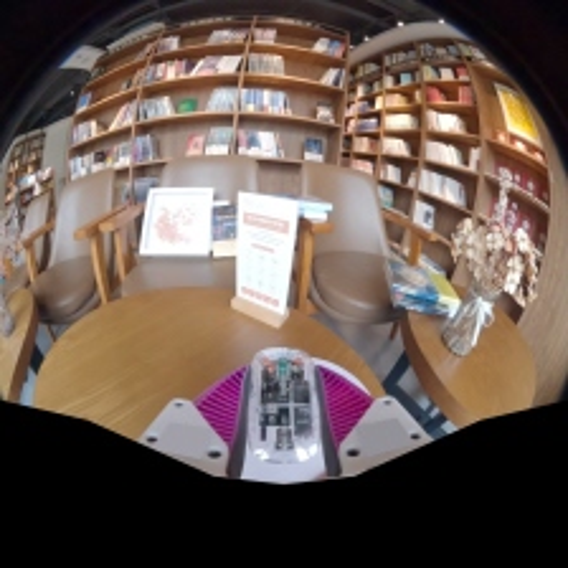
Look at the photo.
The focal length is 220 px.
(1) If I'm looking through this camera, how far away is the spot at pixel 424,161?
Solution: 168.1 centimetres
(2) Can you estimate how far the spot at pixel 445,386 is from the spot at pixel 181,128?
Solution: 230.6 centimetres
(3) I want to know how far the spot at pixel 348,211 is from the camera.
Solution: 102.2 centimetres
(4) Is the spot at pixel 130,292 nearer than 93 centimetres to the camera or not?
Solution: yes
(5) distance camera the spot at pixel 445,386
Solution: 28.3 centimetres
(6) Estimate how far from the lens the spot at pixel 188,168 is.
Solution: 83.2 centimetres
(7) The spot at pixel 161,158 is how far from the camera?
Solution: 155.7 centimetres
(8) Depth of the spot at pixel 181,128 from the viewer?
Solution: 145.2 centimetres
